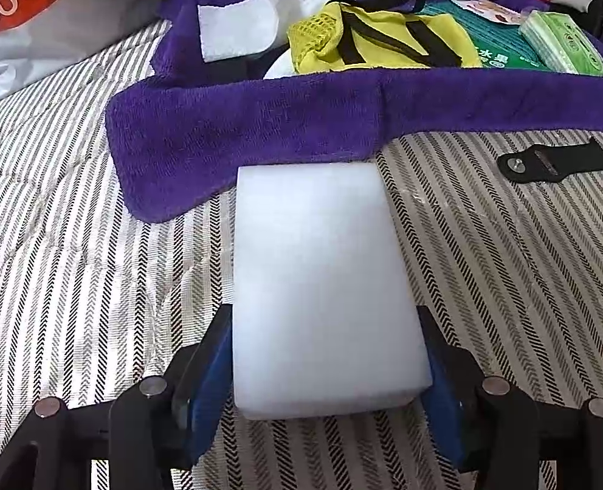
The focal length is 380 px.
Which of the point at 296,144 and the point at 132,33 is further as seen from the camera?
the point at 132,33

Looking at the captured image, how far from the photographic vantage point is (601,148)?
176mm

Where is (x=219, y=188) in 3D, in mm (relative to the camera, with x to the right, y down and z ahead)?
(-36, -24, 161)

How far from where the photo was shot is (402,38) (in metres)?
0.18

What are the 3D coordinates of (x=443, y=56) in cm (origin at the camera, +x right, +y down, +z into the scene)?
(7.5, -10.0, 17.0)

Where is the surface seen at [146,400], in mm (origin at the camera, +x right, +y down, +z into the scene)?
(-34, 35, 73)

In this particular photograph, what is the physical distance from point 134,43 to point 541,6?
377 millimetres

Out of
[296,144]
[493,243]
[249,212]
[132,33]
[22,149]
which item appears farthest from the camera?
[132,33]

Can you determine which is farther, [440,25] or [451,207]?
[440,25]

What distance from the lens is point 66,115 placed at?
0.21 meters

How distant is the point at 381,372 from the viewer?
8.9 cm

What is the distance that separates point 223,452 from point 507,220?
146mm

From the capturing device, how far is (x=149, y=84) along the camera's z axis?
0.473 feet

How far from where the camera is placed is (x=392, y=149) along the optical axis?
17.4 cm

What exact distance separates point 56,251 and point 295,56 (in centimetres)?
14.8

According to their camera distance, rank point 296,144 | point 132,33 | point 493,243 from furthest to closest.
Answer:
point 132,33 → point 296,144 → point 493,243

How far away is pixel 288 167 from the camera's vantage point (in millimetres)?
126

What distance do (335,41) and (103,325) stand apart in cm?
16.4

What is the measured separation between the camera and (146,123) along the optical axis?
144 millimetres

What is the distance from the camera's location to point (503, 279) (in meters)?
0.13

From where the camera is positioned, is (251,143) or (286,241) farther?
(251,143)

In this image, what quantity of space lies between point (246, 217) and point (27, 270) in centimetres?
11.9

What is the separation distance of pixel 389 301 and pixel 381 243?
19mm
